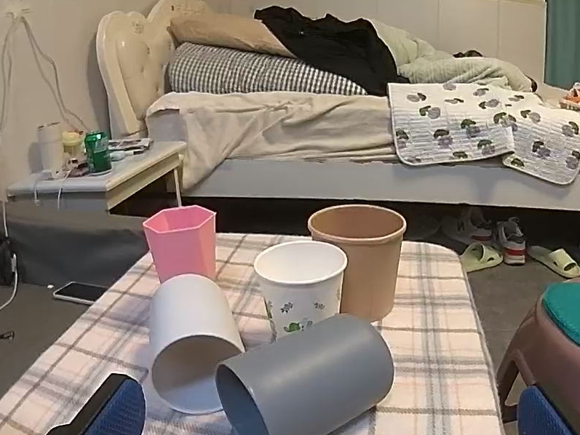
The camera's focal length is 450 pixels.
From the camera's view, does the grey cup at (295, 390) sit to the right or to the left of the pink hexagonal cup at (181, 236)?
right

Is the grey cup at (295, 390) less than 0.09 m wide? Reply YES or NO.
YES

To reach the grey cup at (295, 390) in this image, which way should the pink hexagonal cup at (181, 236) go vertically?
down

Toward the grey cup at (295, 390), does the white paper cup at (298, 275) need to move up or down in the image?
down

